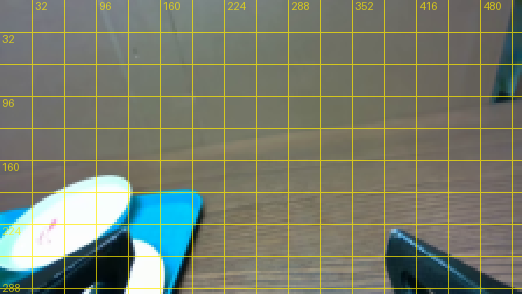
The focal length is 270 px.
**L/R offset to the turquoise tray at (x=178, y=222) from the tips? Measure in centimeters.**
12 cm to the left

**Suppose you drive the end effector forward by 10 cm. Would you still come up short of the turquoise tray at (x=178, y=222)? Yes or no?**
Yes

